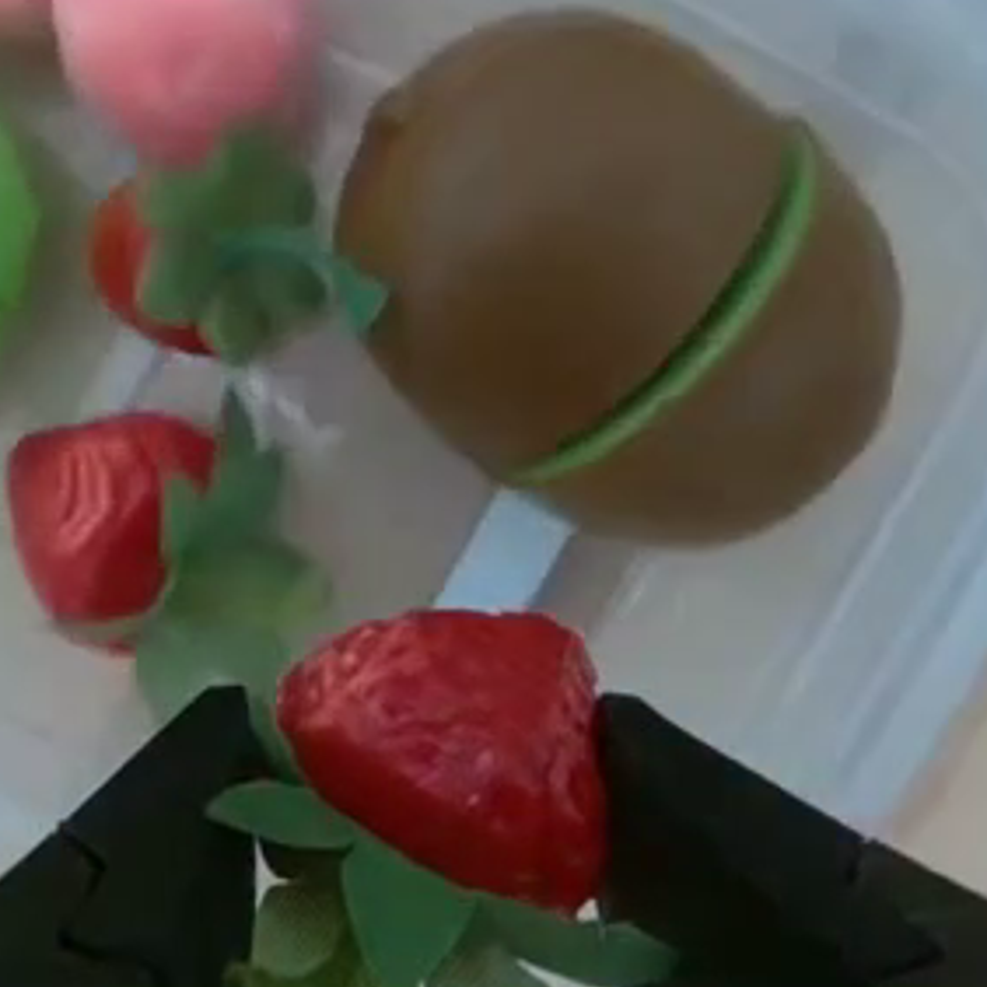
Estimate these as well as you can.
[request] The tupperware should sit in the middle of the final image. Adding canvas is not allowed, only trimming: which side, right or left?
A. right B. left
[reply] B. left
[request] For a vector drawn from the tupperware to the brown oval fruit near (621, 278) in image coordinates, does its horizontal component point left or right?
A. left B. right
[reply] A. left
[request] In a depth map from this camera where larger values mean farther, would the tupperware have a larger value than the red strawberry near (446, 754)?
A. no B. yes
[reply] B. yes
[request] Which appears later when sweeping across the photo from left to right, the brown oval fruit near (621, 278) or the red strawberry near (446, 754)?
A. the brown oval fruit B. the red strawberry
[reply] A. the brown oval fruit
